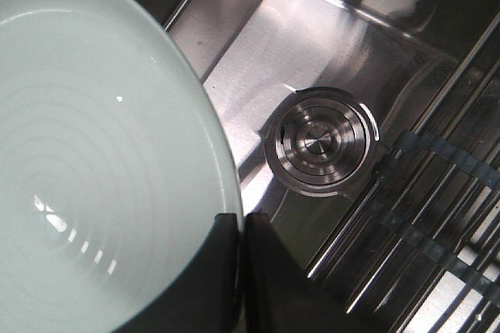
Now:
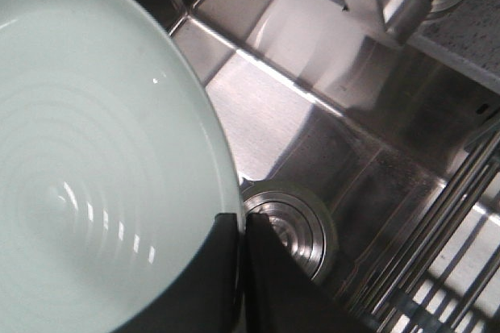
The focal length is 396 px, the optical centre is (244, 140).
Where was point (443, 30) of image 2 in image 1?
out of view
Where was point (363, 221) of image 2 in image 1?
[402, 118]
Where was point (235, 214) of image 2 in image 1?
on the gripper
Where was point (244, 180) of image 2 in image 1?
[289, 90]
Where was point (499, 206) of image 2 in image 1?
out of view
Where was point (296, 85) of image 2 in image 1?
out of view
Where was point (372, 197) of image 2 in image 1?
[411, 95]
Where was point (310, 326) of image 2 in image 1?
on the gripper
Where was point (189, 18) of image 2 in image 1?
out of view
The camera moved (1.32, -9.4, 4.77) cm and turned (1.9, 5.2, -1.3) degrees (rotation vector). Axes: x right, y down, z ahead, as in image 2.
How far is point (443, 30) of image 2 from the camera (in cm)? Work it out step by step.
Match in image 1: out of view, so can't triangulate
Depth by eye ≈ 25.6 cm
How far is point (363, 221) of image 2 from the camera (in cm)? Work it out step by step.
Match in image 1: (402, 118)
Lens distortion: small
Without the rotation = (402, 118) rotated by (-1.9, -5.2, 1.3) degrees = (362, 135)
Shift in y = 135 − 221 = -86 px
Pixels from centre = 135 − 140 = -5 px
Depth = (focal length × move down − pixels from centre × move ahead) / shift = (396 × (-9.4) − (-5) × 4.77) / (-86) = (-3722.4 − (-23.85)) / (-86) = -3698.55 / (-86) = 43.0 cm
